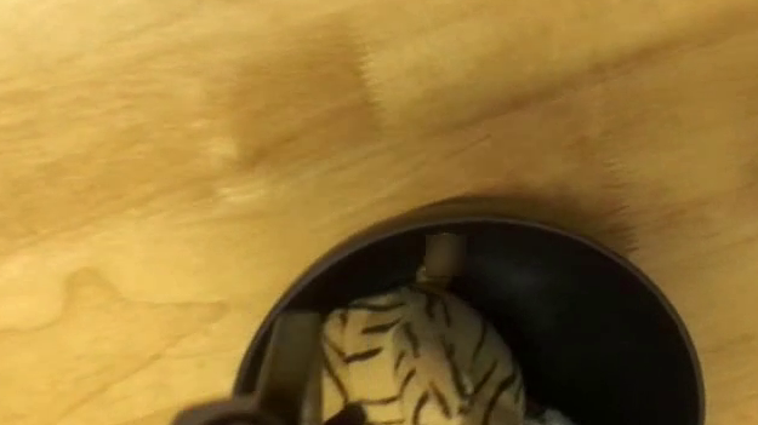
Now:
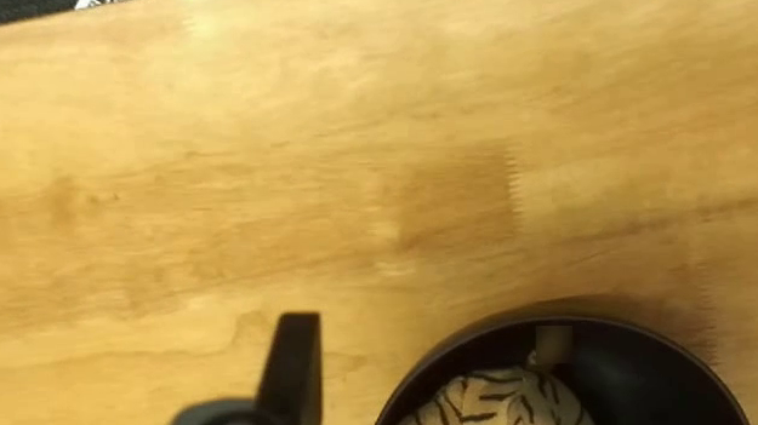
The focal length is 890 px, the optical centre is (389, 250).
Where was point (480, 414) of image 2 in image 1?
[365, 351]
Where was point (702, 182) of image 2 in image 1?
[591, 33]
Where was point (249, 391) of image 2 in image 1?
[96, 363]
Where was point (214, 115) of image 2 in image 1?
out of view
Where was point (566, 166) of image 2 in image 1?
[425, 36]
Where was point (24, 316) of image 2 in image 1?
out of view
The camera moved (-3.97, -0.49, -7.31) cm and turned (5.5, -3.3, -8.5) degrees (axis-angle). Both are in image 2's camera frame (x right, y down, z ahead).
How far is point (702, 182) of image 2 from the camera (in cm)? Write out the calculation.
Same point in image 1: (591, 33)
Lens distortion: small
Corrected for the turn = (591, 33) rotated by (-5.5, 3.3, 8.5) degrees = (665, 154)
Disparity in x = 665 - 702 = -37 px
Pixels from centre = 665 - 389 = 276 px
Depth = (focal length * move right - pixels from centre * move ahead) / disparity = (890 * (-3.97) - 276 * (-7.31)) / (-37) = (-3533.3 - (-2017.56)) / (-37) = -1515.74 / (-37) = 41.0 cm
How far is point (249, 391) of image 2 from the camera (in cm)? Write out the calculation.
Same point in image 1: (96, 363)
Lens distortion: small
Corrected for the turn = (96, 363) rotated by (-5.5, 3.3, 8.5) degrees = (128, 407)
Disparity in x = 128 - 249 = -121 px
Pixels from centre = 128 - 389 = -261 px
Depth = (focal length * move right - pixels from centre * move ahead) / disparity = (890 * (-3.97) - (-261) * (-7.31)) / (-121) = (-3533.3 - 1907.91) / (-121) = -5441.21 / (-121) = 45.0 cm
